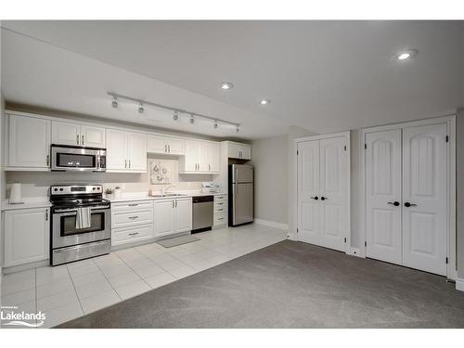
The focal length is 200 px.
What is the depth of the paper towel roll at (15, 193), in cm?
303.9
